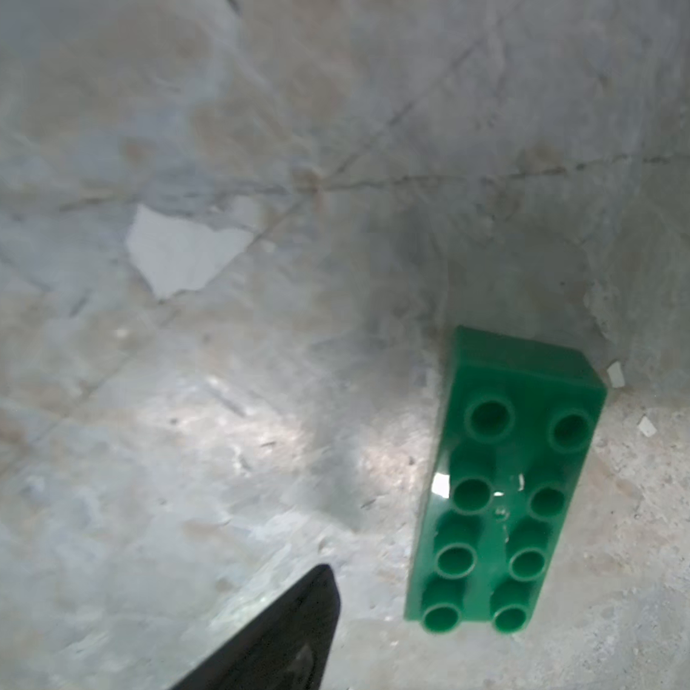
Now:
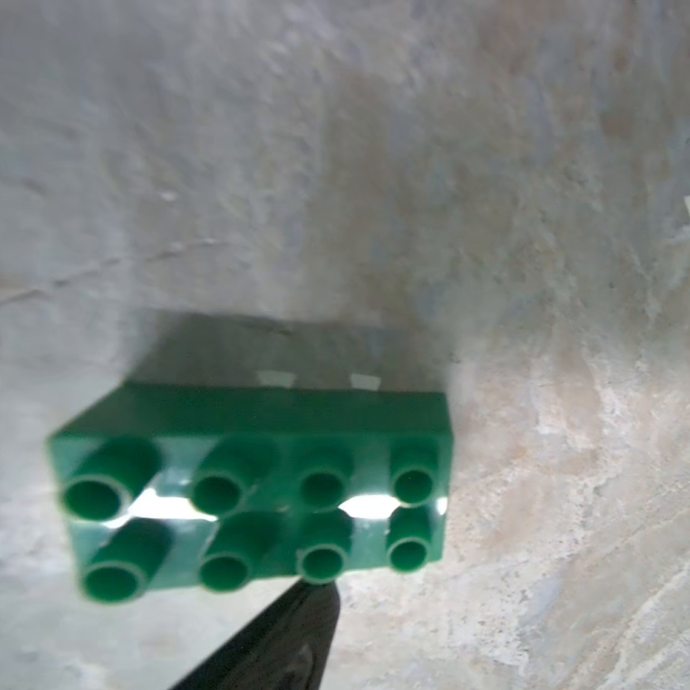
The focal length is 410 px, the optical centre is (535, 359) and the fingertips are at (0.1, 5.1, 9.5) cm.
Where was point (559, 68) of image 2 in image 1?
out of view
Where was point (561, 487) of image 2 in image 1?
out of view
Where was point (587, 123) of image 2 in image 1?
out of view
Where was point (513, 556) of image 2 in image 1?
out of view
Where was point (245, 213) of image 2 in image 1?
out of view
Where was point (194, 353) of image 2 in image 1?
[637, 250]
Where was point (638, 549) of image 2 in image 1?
out of view
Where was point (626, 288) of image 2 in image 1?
out of view
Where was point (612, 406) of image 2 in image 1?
out of view
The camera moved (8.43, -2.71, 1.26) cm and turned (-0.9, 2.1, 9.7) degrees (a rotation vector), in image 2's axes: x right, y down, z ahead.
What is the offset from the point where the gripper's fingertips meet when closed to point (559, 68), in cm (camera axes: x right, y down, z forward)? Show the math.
Match in image 1: out of view, so can't triangulate
Depth by eye ~ 8.4 cm
Right of the camera ~ 0.5 cm
Down from the camera ~ -5.6 cm
Offset = (right, down, depth) - fingertips = (0.5, -5.6, 8.4) - (0.1, 5.1, 9.5) = (0.4, -10.7, -1.1) cm
Between the fingers? no
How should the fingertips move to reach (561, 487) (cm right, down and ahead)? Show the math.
Match in image 1: out of view, so can't triangulate
Depth by eye ~ 12.2 cm
Right of the camera ~ 0.8 cm
Down from the camera ~ 3.6 cm
Offset = (right, down, depth) - fingertips = (0.8, 3.6, 12.2) - (0.1, 5.1, 9.5) = (0.7, -1.5, 2.7) cm
Between the fingers? no
